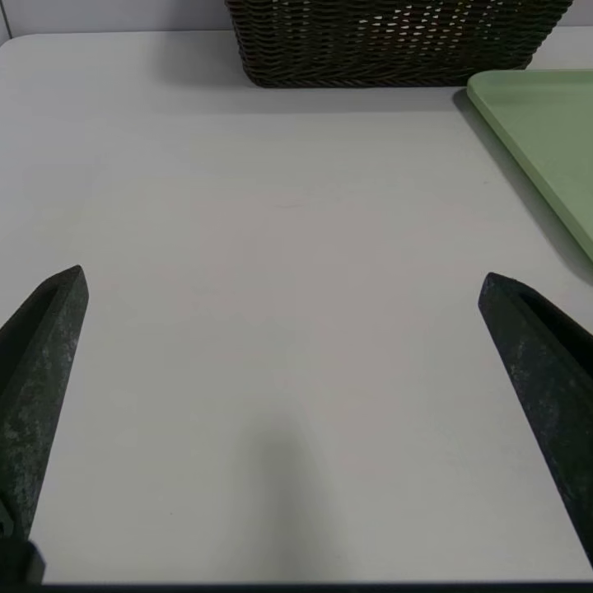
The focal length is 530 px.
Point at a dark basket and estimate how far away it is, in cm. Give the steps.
Pixel: (314, 42)
Edge pixels: (238, 43), (540, 43)
Size in pixels = 540 - 238 = 302 px
Actual size ≈ 24.1 cm
Depth = focal length × actual size / size in pixels = 530 × 24.1 / 302 = 42.3 cm
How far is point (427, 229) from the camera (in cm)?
29.7
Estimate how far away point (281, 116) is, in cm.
40.7
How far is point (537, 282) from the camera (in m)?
0.26
